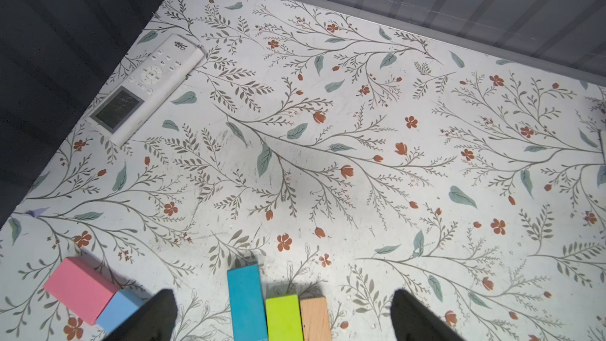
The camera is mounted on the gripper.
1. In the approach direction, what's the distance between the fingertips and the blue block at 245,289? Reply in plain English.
Roughly 8 centimetres ahead of the tips.
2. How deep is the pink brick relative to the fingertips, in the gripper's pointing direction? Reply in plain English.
The pink brick is 8 centimetres ahead.
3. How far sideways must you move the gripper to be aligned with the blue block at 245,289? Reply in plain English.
3 centimetres to the left to line up with the blue block at 245,289.
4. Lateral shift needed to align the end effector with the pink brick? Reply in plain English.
It's 19 centimetres to the left.
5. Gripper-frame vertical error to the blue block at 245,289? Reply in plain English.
The gripper's vertical error to the blue block at 245,289, expressed in its own frame, is 10 centimetres down.
